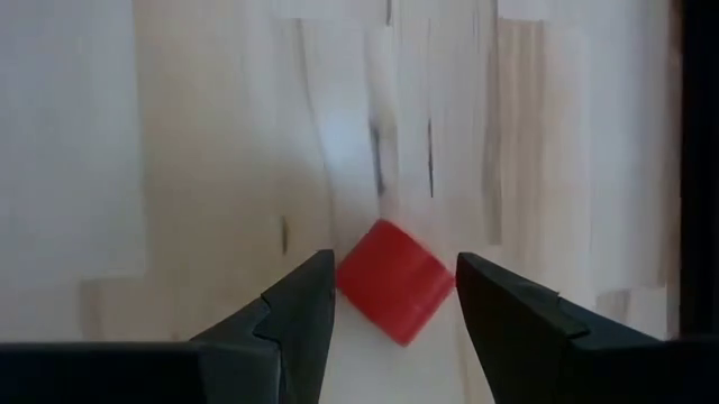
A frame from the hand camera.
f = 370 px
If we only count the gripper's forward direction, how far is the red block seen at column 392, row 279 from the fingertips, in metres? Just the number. 0.009
